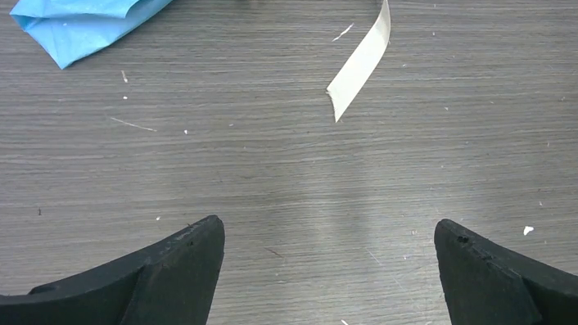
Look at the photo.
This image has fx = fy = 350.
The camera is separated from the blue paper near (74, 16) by 25.7cm.
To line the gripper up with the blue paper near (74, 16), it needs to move 18.8cm to the left.
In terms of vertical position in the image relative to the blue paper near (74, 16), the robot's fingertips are further down.
